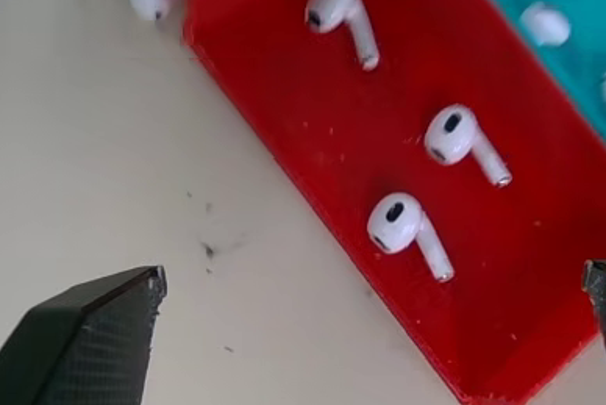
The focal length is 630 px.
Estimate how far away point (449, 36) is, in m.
0.235
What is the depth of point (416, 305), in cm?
21.2
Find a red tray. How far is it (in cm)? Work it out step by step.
Position in the image: (327, 124)
Edges: (319, 215), (530, 53)
Size in pixels = sqrt((530 - 319)**2 + (215 - 53)**2) = 266 px
Actual size ~ 9.4 cm
Distance from the camera = focal length * actual size / size in pixels = 630 * 9.4 / 266 = 22.3 cm
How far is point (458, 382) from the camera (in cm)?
20.7
